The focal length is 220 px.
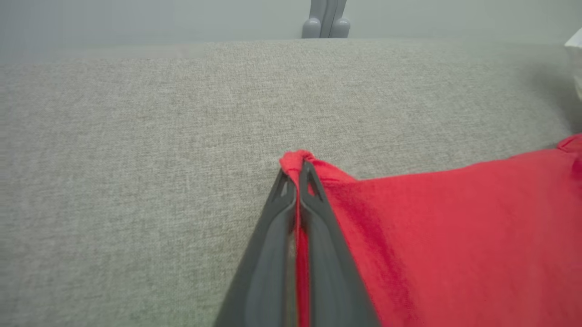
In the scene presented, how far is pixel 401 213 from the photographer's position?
112 mm

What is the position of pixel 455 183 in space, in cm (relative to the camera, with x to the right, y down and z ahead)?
(9.4, 1.5, 12.5)

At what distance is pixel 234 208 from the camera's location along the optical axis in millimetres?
105

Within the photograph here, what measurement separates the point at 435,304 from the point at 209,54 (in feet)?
0.68

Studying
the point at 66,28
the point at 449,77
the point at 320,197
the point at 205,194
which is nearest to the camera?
the point at 320,197

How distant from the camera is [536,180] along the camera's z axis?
0.424ft

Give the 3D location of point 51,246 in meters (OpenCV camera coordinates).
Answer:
(-0.103, 0.039, 0.089)

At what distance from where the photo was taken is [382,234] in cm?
10.5

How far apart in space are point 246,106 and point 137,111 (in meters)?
0.07

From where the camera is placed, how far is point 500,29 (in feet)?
1.86

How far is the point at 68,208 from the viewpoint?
0.323ft

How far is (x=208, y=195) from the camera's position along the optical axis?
0.11m

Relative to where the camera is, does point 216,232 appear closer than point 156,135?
Yes

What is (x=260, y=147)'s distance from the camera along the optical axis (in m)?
0.12

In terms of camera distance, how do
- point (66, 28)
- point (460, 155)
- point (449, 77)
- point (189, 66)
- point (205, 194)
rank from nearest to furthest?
point (205, 194) → point (460, 155) → point (189, 66) → point (449, 77) → point (66, 28)

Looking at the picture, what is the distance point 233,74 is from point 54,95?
0.12 metres

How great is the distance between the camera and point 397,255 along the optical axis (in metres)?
0.10

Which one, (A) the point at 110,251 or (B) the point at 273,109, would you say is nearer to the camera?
(A) the point at 110,251

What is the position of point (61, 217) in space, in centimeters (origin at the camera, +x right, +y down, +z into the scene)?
(-10.5, 2.8, 9.6)

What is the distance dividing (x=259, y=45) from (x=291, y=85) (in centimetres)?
5.8

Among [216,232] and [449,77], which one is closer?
[216,232]

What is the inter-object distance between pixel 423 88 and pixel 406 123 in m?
0.05

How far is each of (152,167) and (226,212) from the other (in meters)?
0.05
